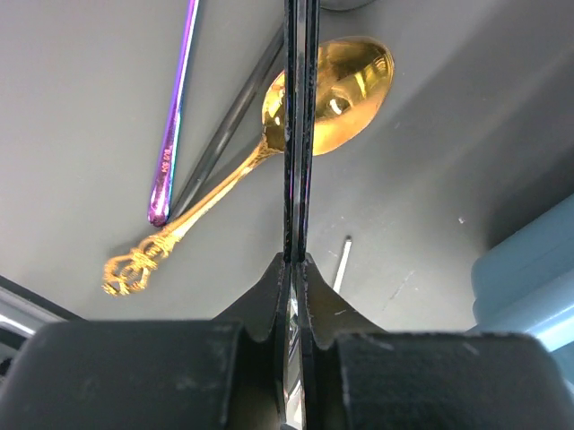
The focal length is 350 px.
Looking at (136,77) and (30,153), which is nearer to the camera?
(136,77)

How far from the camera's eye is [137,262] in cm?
21.7

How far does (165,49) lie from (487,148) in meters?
0.16

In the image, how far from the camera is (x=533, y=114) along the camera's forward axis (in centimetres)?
16.2

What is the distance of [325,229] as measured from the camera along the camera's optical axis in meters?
0.20

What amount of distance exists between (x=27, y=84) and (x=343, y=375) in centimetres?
20.4

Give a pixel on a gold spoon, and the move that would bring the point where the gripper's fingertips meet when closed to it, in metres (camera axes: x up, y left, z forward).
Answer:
(345,76), offset (0.076, -0.021, -0.008)

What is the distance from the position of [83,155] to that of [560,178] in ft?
0.81

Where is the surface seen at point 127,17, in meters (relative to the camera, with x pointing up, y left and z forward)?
(0.086, 0.071, 0.150)

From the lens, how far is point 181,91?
165 millimetres

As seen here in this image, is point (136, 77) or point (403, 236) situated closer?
point (136, 77)

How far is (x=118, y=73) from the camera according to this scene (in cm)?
16.2

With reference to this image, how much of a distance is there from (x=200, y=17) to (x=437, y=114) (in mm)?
115

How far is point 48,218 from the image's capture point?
8.11 inches

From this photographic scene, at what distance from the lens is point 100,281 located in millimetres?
230

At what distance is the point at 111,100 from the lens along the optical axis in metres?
0.17

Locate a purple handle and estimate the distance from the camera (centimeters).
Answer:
[175, 116], 17.1 centimeters

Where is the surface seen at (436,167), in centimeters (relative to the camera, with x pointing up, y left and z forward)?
(2.5, -7.4, 17.8)

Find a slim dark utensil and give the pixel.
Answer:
(300, 134)

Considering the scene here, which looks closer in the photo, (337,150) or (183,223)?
(337,150)

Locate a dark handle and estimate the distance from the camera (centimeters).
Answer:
(229,125), 17.2 centimeters
